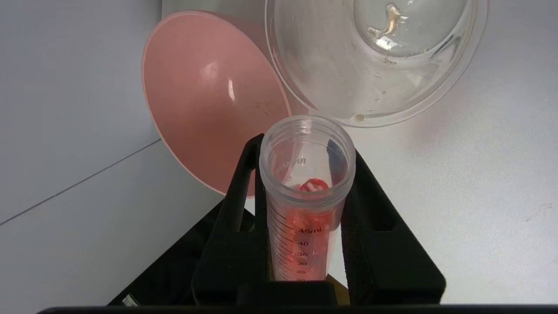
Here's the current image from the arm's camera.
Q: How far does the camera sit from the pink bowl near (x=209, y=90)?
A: 27.6 cm
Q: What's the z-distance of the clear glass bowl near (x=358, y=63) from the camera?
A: 21.7 cm
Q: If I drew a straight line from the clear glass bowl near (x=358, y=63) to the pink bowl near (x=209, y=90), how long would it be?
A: 14.2 cm
